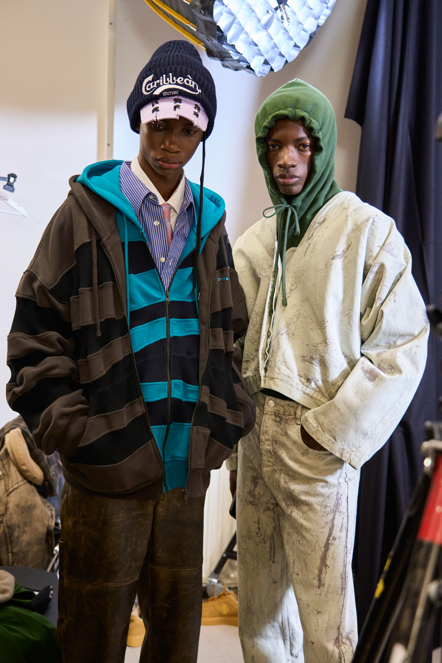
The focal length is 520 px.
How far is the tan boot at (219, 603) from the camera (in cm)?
204.3
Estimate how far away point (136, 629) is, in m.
1.878
